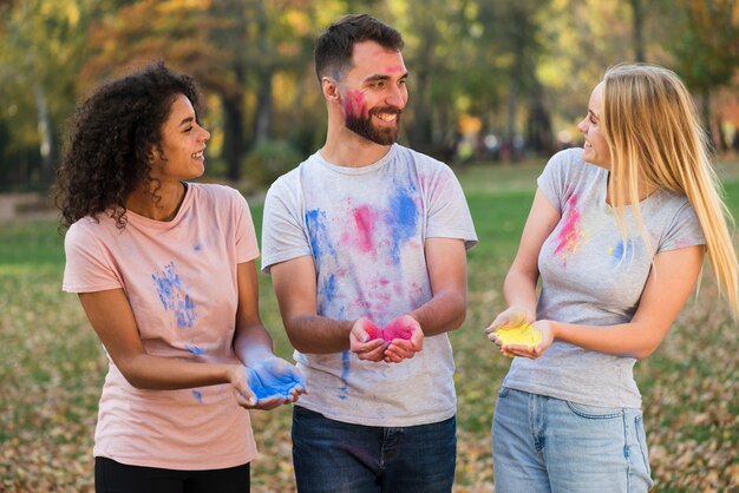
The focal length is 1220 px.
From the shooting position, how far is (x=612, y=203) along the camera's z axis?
3.96 meters

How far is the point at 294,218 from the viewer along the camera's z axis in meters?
4.14

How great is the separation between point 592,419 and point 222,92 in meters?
40.2

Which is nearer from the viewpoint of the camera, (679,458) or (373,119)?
(373,119)

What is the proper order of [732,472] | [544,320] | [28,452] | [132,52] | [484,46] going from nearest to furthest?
1. [544,320]
2. [732,472]
3. [28,452]
4. [132,52]
5. [484,46]

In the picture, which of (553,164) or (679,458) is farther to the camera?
(679,458)

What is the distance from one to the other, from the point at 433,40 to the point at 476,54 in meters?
4.24

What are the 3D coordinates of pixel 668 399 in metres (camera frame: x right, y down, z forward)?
(2.58, 1.32, 10.51)

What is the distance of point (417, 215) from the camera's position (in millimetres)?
4148

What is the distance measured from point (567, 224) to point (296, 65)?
41060mm

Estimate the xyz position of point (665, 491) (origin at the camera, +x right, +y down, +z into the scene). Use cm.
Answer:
(186, 154, 768)

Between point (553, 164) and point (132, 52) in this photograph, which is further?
point (132, 52)

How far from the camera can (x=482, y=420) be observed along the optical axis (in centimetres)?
1045

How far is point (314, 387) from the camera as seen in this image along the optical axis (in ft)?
13.4

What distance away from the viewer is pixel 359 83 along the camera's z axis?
4.17m

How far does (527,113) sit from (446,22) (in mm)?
21477

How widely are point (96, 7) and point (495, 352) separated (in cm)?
2296

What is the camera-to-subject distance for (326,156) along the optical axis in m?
4.27

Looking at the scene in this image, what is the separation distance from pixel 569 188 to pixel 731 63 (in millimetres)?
16860

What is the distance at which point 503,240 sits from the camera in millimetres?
24984

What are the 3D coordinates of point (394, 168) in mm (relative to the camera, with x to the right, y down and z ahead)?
(88, -272, 4219)

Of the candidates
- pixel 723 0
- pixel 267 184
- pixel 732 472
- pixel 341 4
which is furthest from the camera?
pixel 341 4

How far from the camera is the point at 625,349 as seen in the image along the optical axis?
12.4ft
